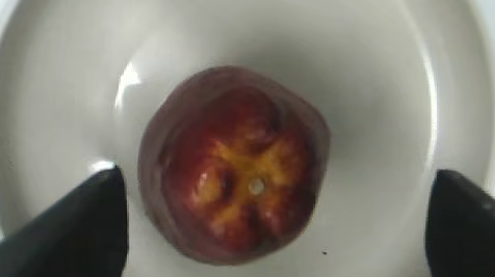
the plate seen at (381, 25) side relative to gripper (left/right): Right.
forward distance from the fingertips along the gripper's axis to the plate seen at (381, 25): 16 cm.
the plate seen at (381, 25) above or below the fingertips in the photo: Above.
